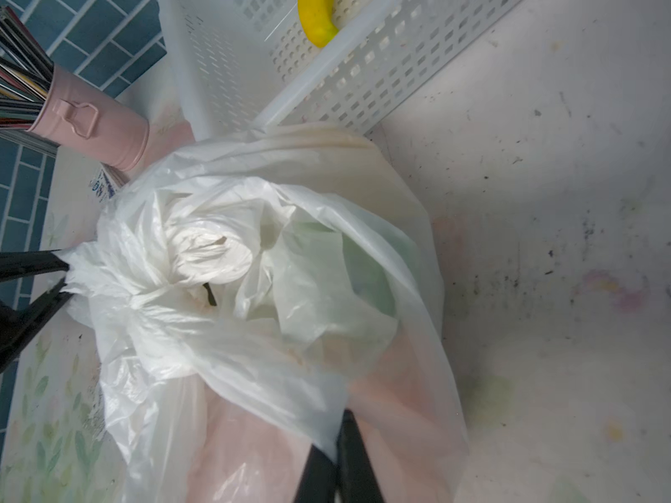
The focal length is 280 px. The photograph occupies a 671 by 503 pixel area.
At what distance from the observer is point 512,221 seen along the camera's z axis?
19.0 centimetres

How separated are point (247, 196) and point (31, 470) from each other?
63.9 cm

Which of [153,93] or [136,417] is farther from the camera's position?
[153,93]

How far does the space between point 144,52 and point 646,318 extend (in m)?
0.72

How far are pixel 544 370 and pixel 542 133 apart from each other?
0.462ft

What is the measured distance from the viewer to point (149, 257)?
0.13 metres

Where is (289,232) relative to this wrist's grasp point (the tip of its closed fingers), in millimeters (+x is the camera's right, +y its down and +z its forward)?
(-17, -60, 21)

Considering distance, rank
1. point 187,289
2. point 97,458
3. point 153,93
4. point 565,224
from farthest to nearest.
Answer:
point 153,93, point 97,458, point 565,224, point 187,289

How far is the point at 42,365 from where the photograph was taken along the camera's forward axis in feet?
1.58

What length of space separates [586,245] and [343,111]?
0.559 ft

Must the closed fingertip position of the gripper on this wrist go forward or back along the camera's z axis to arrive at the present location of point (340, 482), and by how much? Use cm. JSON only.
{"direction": "back", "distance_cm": 2.6}

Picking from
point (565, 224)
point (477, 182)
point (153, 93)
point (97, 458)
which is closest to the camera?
point (565, 224)

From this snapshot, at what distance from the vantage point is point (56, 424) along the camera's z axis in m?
0.42

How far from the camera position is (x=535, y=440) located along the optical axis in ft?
0.52

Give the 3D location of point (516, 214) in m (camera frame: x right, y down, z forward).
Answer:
(0.119, -0.022, 0.189)

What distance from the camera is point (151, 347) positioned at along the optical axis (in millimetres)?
119

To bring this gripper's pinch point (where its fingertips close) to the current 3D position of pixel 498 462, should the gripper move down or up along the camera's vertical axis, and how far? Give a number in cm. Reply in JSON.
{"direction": "down", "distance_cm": 6.3}

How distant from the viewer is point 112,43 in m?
0.49

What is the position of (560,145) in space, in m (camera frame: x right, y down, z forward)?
(0.144, -0.063, 0.186)

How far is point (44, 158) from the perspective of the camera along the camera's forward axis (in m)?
0.67

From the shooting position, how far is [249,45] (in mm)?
318

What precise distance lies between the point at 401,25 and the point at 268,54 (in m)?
0.23

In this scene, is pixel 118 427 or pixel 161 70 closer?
pixel 118 427

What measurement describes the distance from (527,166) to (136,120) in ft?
1.71

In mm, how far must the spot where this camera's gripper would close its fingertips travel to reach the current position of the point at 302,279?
47

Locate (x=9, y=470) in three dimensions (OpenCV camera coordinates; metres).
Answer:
(-0.560, 0.350, 0.461)

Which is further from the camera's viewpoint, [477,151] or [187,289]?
[477,151]
